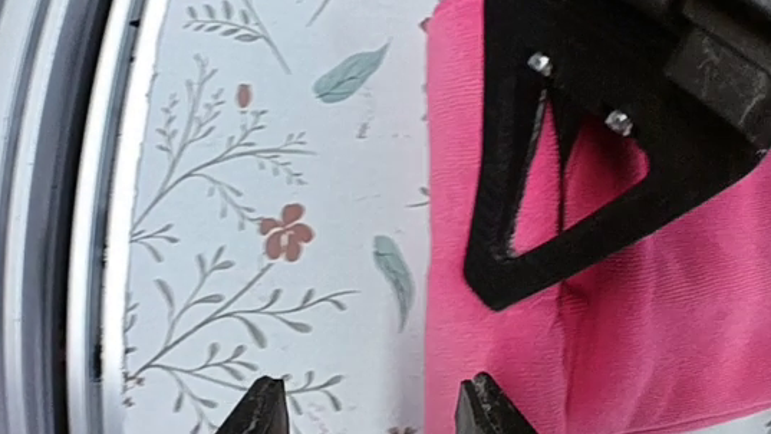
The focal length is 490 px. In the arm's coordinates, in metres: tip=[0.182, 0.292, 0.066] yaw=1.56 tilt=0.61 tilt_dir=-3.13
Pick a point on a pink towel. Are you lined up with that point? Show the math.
Pink towel: pixel (694, 329)
Going straight down, the gripper lands at: (374, 338)
Gap right in the image ≈ 0.099 m
Gap up in the image ≈ -0.002 m
Image right, in the arm's axes = (cos(yaw), sin(yaw)) = (cos(1.56), sin(1.56)) = (0.011, 1.000)
Image up, in the arm's axes = (-sin(yaw), cos(yaw)) = (-1.000, 0.011)
Move = gap right × image right + gap up × image up = 0.099 × (0.011, 1.000) + (-0.002) × (-1.000, 0.011) = (0.003, 0.099) m
Goal = tip + move = (0.182, 0.292) + (0.003, 0.099) = (0.185, 0.391) m
Length of the move = √(0.003² + 0.099²) = 0.099 m
Lined up (within 0.02 m)? 0.099 ≥ 0.02, so no
